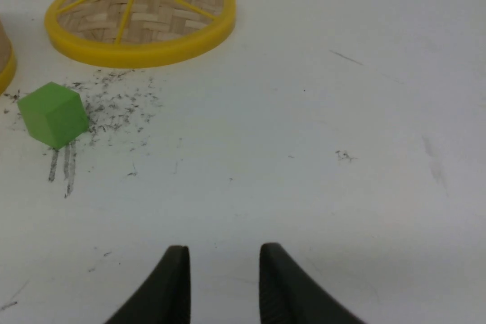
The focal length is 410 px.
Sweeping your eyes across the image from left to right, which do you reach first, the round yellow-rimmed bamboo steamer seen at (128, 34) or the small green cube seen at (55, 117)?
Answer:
the small green cube
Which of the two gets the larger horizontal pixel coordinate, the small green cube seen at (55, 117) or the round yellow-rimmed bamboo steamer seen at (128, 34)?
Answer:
the round yellow-rimmed bamboo steamer
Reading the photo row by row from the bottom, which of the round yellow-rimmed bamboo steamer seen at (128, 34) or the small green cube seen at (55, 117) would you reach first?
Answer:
the small green cube
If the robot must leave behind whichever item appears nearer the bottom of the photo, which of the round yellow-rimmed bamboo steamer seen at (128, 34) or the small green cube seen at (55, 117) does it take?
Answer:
the round yellow-rimmed bamboo steamer
